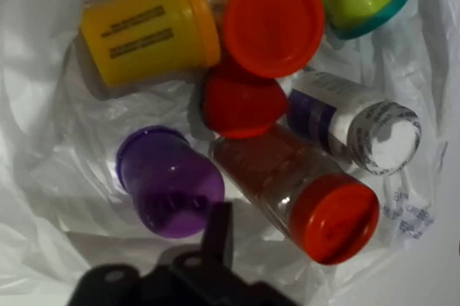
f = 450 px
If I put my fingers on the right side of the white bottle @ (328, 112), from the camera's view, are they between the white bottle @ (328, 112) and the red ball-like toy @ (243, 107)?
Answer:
no
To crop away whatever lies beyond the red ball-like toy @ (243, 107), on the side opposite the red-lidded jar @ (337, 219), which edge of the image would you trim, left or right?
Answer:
left
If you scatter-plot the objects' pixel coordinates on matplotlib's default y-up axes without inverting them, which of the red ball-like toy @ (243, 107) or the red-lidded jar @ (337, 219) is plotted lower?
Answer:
the red ball-like toy
